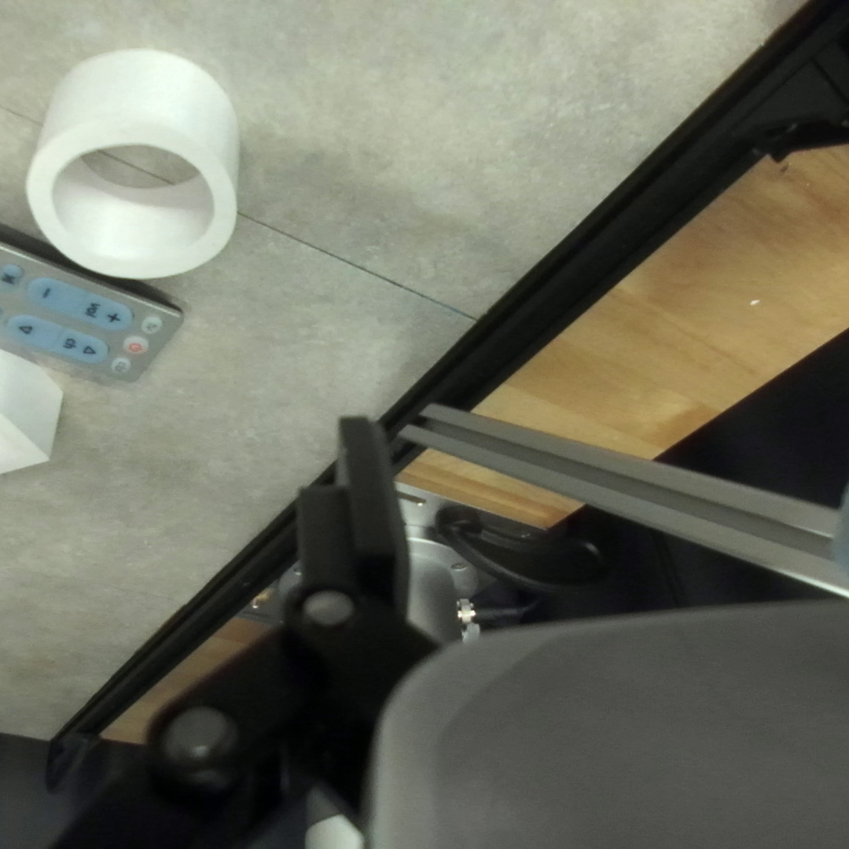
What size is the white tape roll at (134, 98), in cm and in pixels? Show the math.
Physical size ≈ 7.2 cm
Edge pixels: (128, 277), (137, 50)
Size in pixels = √((137 - 128)² + (277 - 50)²) = 227 px
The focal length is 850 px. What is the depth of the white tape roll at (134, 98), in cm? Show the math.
Distance = focal length × physical size / size in pixels = 850 × 7.2 / 227 = 27.0 cm
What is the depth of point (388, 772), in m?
0.077
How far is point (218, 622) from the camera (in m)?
0.554
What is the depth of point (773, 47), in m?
0.273
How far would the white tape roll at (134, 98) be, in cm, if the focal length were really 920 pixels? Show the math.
Distance = focal length × physical size / size in pixels = 920 × 7.2 / 227 = 29.2 cm
